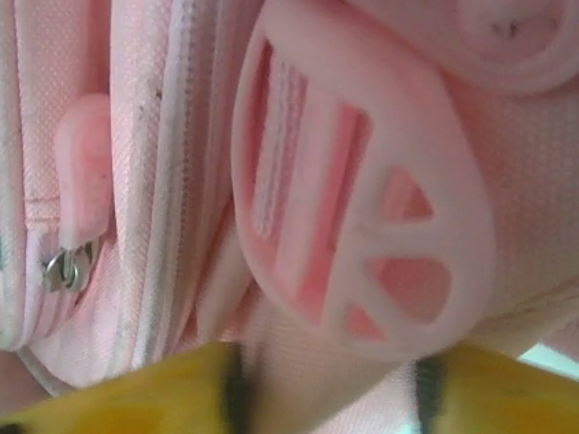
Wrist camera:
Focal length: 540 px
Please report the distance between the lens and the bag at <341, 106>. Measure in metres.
0.068 m.

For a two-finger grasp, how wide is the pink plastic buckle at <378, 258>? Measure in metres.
It's about 0.035 m across.

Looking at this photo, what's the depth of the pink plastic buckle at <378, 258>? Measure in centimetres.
7.4 cm from the camera.

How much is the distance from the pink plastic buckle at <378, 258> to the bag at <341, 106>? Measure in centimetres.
roughly 2.1 cm

